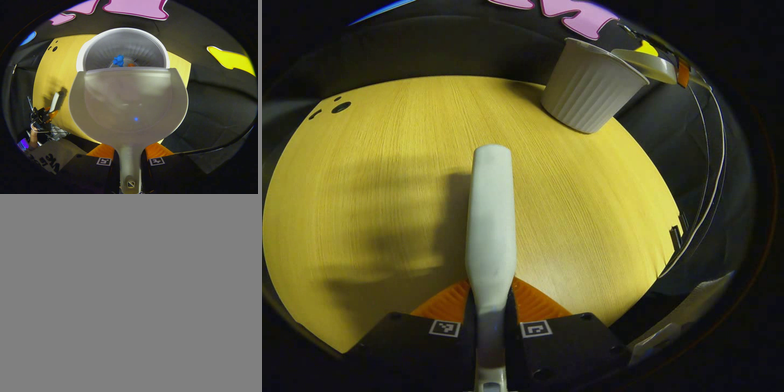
Q: The garbage bin at <589, 89> or the broom at <491, 218>: which one is nearer the camera? Tell me briefly.
A: The broom, by the look of it.
Q: Could you check which is nearer to the camera, the spot at <497, 137> or the spot at <519, 261>? Tell me briefly.
A: It looks like the spot at <519, 261> is nearer.
Q: Is the spot at <481, 113> farther from the camera than the spot at <605, 144>?
A: No.
Q: distance the garbage bin at <589, 89> and the spot at <388, 149>
(in metres) Round it. Tell me briefly.
A: I'd say 0.35m.
